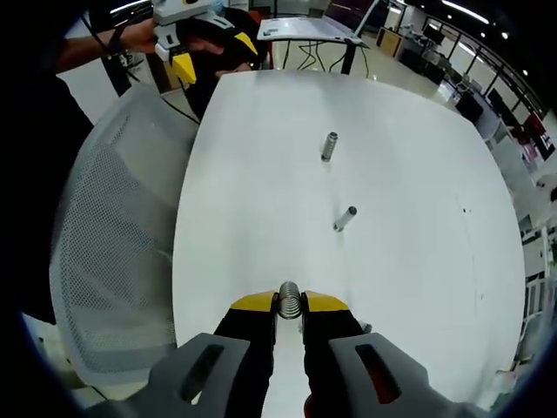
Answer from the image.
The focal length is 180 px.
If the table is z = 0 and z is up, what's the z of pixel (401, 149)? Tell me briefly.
Pixel (401, 149) is 0 mm above the table.
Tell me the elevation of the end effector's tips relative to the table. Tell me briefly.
The fingertips are 98 mm off the table.
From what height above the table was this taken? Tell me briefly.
The lens's height over the table is 237 mm.
